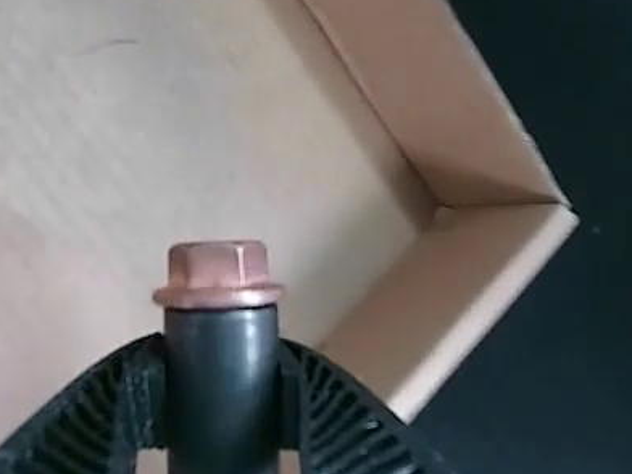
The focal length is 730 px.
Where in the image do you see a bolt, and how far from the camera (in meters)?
(216, 271), 0.112 meters

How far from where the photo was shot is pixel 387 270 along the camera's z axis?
19.9cm

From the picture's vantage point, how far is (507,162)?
0.632ft

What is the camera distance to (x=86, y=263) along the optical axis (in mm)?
157

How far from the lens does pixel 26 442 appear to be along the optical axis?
9.4 centimetres

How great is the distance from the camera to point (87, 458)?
93 mm

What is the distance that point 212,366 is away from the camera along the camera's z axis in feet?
0.36

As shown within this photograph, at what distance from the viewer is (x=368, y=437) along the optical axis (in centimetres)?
10.1

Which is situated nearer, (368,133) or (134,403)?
(134,403)

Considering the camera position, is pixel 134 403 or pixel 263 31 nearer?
pixel 134 403

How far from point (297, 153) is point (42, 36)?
67mm

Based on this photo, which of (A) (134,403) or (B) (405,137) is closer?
(A) (134,403)

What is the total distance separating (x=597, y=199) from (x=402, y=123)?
0.317 feet

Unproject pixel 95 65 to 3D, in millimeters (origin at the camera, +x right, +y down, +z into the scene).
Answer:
(-49, -38, 160)

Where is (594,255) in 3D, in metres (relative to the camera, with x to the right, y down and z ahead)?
(0.093, 0.006, 0.257)

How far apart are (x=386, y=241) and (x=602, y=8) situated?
135 mm

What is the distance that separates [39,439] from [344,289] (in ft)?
0.35

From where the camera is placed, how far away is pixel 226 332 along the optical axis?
11.1cm
